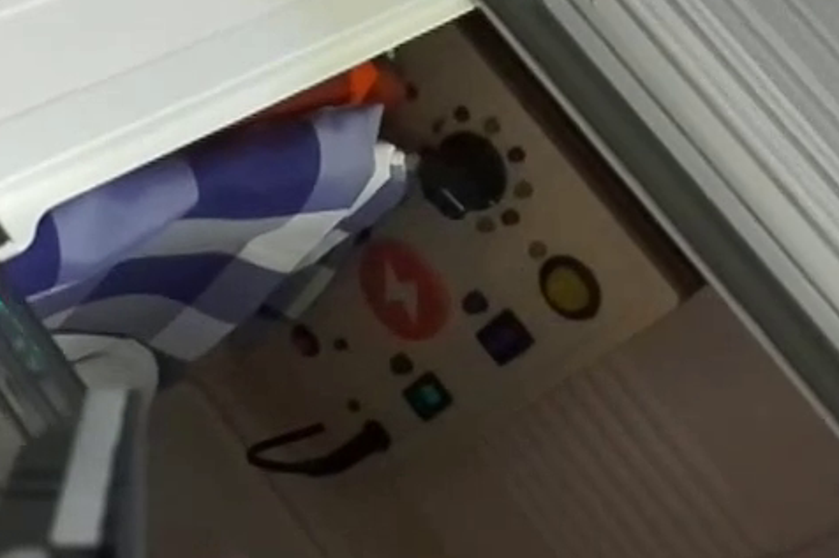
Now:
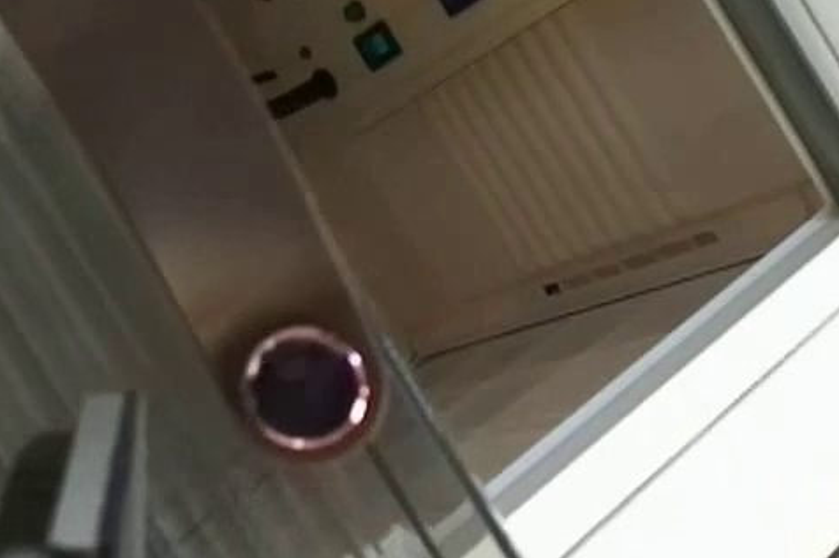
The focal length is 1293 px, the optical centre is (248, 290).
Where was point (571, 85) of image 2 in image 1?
[629, 423]
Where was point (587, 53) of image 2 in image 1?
[642, 392]
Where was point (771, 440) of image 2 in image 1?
out of view
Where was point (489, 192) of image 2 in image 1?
[556, 535]
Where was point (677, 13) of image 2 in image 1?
[729, 349]
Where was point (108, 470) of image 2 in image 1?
on the gripper
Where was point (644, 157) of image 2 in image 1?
[714, 491]
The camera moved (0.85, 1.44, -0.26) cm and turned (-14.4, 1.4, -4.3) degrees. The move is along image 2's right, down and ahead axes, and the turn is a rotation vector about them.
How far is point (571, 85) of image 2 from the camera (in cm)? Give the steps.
Same point in image 1: (629, 423)
Lens distortion: small
Without the rotation = (629, 423) rotated by (14.4, -1.4, 4.3) degrees = (597, 124)
Shift in y = 124 - 85 = 39 px
Pixels from centre = 124 - 290 = -166 px
Depth = (focal length × move down - pixels from centre × move ahead) / shift = (1293 × 1.44 - (-166) × (-0.26)) / 39 = (1861.92 - 43.16) / 39 = 1818.76 / 39 = 46.6 cm
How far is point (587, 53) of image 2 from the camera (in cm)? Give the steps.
Same point in image 1: (642, 392)
Lens distortion: small
Without the rotation = (642, 392) rotated by (14.4, -1.4, 4.3) degrees = (615, 94)
Shift in y = 94 - 53 = 41 px
Pixels from centre = 94 - 290 = -196 px
Depth = (focal length × move down - pixels from centre × move ahead) / shift = (1293 × 1.44 - (-196) × (-0.26)) / 41 = (1861.92 - 50.96) / 41 = 1810.96 / 41 = 44.2 cm
